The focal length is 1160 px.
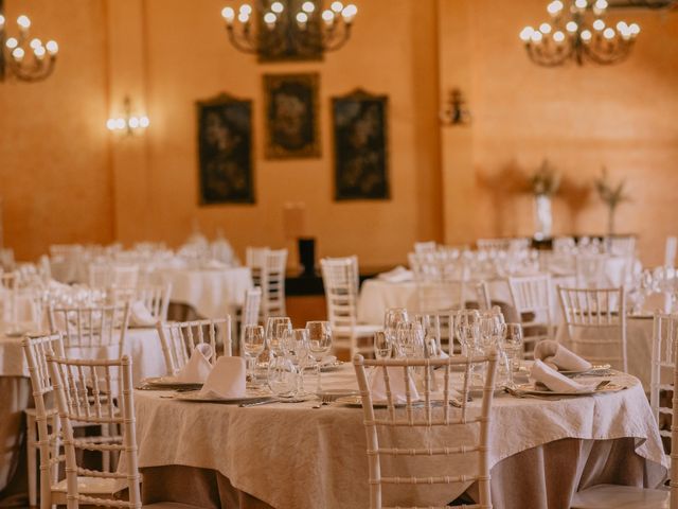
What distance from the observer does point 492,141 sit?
1568 cm

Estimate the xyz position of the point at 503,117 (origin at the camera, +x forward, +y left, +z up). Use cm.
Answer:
(1569, -223, 185)

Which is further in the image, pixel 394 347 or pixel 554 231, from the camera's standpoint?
pixel 554 231

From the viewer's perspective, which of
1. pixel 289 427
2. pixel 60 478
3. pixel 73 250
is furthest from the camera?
pixel 73 250

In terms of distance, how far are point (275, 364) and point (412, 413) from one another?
71cm

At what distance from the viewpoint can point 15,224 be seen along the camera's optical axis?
15641mm

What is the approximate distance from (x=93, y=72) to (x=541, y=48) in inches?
236

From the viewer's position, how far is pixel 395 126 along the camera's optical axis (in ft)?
51.5

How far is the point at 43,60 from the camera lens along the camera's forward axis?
619 inches

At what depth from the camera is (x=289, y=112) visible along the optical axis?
15.7 m

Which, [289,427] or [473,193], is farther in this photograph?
[473,193]

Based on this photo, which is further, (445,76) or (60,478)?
(445,76)

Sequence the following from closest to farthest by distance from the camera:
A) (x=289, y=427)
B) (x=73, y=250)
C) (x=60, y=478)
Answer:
(x=289, y=427), (x=60, y=478), (x=73, y=250)

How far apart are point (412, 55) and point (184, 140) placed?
3292mm

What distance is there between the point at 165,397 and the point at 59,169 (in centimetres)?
1221

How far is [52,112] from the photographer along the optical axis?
15.7 m

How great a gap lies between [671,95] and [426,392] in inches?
521

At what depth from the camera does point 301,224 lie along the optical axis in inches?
579

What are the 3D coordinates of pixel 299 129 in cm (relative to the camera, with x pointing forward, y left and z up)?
(1570, 54, 168)

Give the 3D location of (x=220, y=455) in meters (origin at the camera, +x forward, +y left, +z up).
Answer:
(3.81, 0.39, -0.66)

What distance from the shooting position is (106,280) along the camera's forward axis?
1064cm

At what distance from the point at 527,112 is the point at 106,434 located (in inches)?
432

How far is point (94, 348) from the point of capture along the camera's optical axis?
630 centimetres
